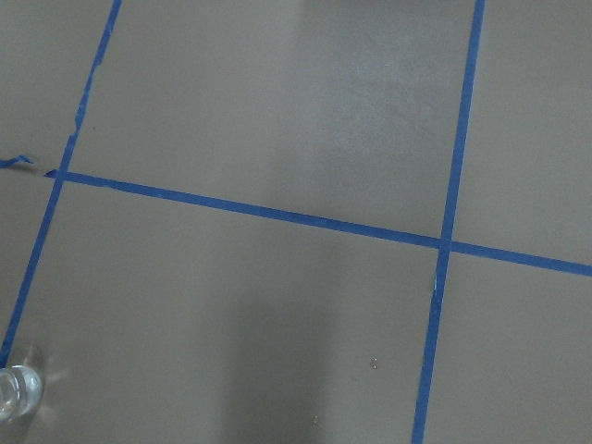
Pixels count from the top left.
Q1. Depth ordering question: point (308, 59) in front of point (453, 367) relative to the camera?
1) Yes
2) No
A1. 2)

Q2. How far into the scene is point (105, 405), counting from the camera?
1) 168mm
2) 624mm
3) 260mm
4) 403mm
A2. 4)

Q3. Point (183, 373) from point (79, 255), distance?
1) 161mm
2) 259mm
3) 62mm
4) 100mm
A3. 1)

